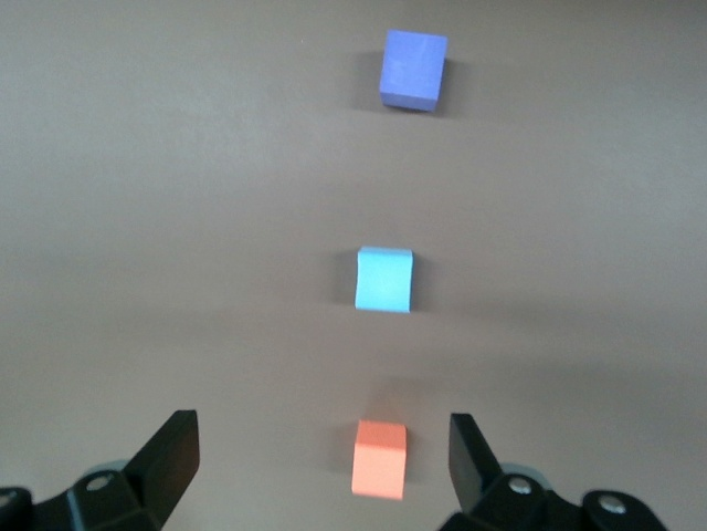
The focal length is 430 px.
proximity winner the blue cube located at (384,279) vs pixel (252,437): The blue cube located at (384,279).
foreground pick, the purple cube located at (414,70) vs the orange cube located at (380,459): The purple cube.
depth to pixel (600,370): 20.4in.
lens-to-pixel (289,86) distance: 19.5in.
